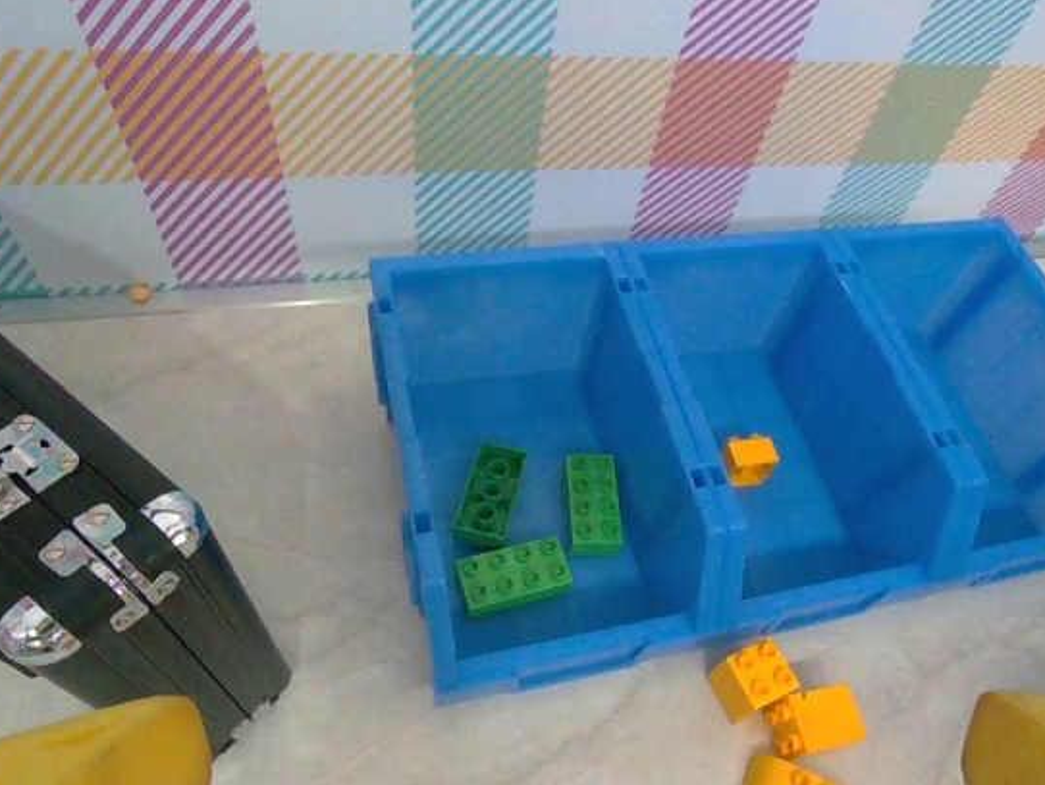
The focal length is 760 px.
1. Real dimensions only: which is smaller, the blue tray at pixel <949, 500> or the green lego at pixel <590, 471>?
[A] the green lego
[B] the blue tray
A
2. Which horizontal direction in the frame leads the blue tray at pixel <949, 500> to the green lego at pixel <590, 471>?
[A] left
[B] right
A
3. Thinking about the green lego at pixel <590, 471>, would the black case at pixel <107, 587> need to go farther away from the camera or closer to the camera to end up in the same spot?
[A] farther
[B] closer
A
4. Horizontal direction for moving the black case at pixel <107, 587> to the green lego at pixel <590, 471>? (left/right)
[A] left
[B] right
B
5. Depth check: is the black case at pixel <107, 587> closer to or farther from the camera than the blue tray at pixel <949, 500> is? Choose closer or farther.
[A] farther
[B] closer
B
